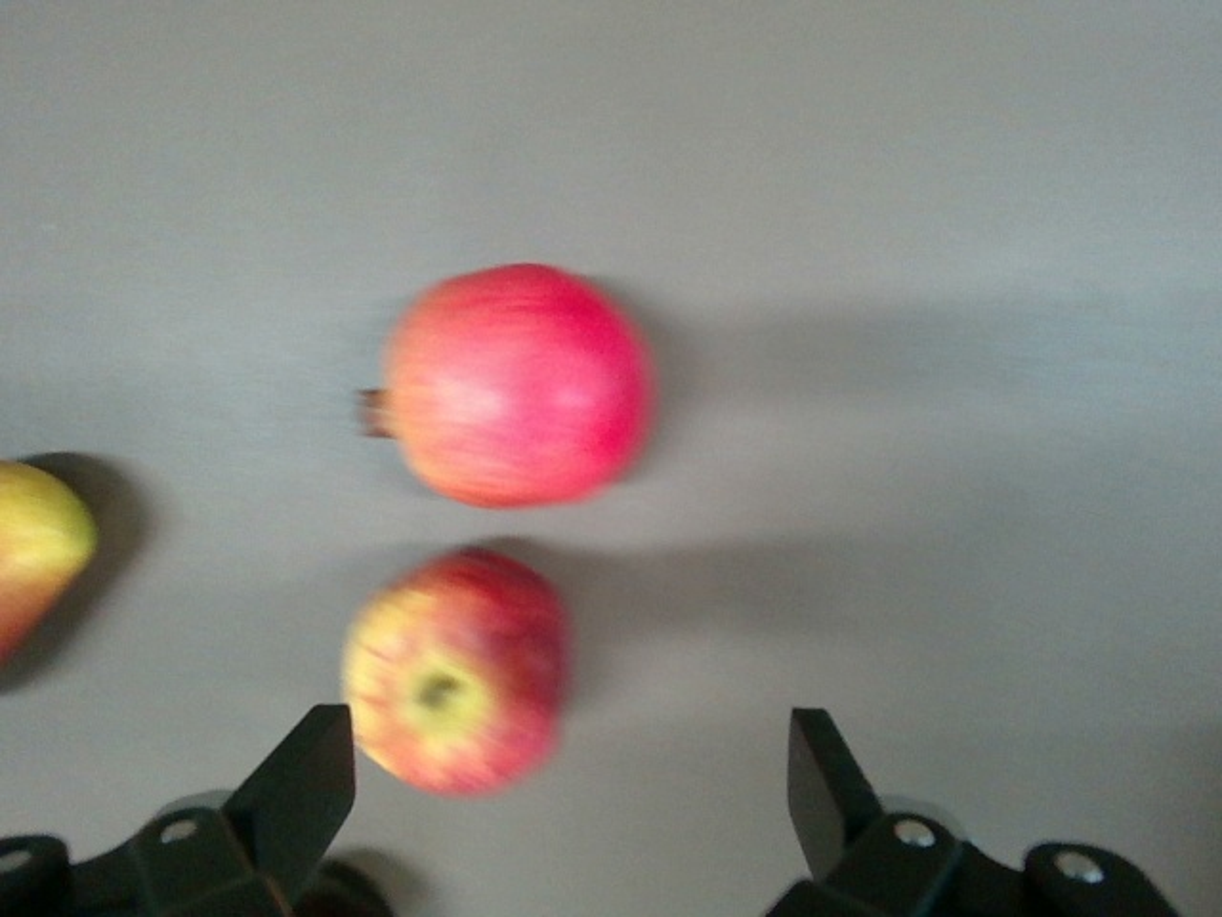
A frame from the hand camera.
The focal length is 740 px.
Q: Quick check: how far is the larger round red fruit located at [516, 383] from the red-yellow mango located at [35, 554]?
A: 172 millimetres
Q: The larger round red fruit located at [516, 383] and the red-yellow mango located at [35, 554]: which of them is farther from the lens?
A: the red-yellow mango
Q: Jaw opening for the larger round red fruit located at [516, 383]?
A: 74 millimetres
